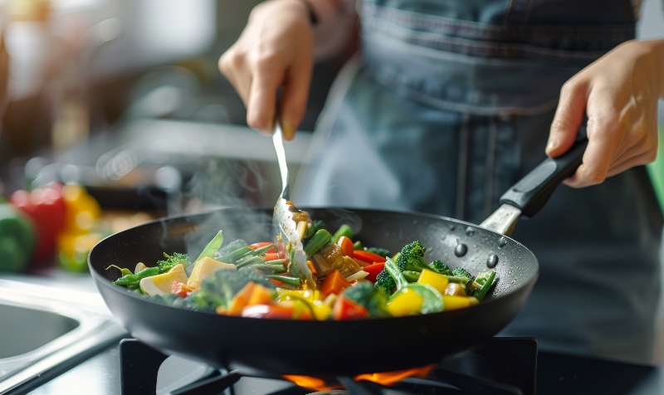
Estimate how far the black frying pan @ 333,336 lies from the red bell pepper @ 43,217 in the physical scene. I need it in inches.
~28.1 inches.
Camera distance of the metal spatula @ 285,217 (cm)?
~76.1 centimetres.
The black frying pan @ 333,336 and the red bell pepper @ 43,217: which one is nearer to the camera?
The black frying pan.
